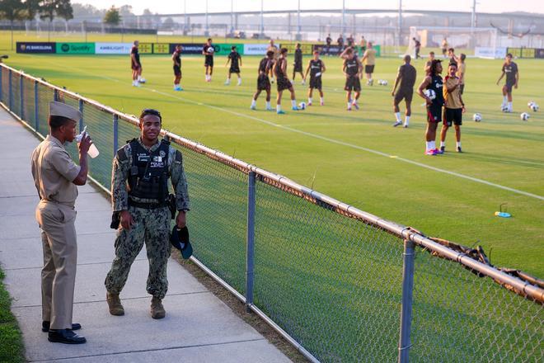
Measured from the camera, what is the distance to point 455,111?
18219 mm

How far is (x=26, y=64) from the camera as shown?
48094mm

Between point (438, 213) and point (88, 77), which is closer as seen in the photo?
point (438, 213)

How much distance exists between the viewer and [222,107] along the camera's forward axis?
2720cm

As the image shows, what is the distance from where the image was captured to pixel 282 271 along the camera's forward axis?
8273 mm

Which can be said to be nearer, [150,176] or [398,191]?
[150,176]

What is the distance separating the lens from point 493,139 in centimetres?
2092

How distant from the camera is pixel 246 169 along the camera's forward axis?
764 cm

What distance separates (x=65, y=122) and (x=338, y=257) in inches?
139

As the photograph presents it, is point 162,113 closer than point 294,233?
No

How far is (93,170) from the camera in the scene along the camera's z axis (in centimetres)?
1496

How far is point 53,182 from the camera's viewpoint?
6.58 meters

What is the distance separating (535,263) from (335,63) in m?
50.2

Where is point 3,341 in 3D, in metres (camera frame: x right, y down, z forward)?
(-2.16, 1.29, 6.69)

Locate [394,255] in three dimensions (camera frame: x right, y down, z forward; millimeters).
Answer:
(1362, 821, 9234)

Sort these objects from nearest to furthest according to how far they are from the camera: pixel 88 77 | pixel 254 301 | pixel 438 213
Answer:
pixel 254 301
pixel 438 213
pixel 88 77

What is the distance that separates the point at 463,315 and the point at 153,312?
111 inches

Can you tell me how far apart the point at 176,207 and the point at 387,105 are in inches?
896

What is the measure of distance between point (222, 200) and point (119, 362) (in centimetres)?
409

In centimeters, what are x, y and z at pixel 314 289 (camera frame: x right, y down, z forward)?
(40, 102, 784)

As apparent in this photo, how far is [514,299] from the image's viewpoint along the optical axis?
793 cm

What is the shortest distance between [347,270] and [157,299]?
2.11m

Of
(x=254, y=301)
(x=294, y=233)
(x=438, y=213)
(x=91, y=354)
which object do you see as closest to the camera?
(x=91, y=354)
